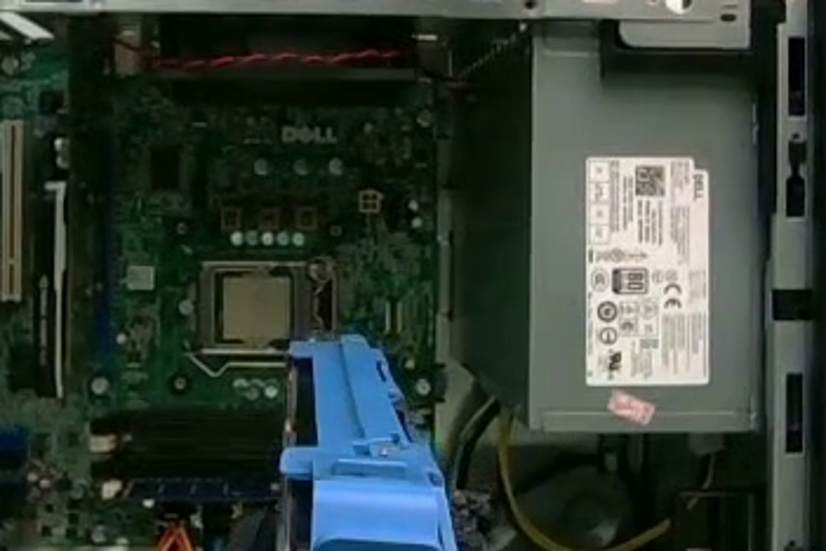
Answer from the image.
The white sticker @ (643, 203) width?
4.1 centimetres

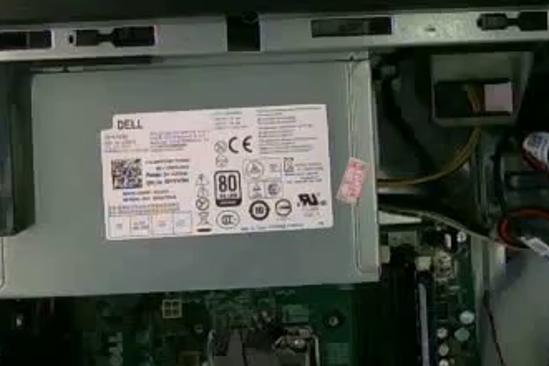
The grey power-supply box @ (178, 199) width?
7.6 centimetres

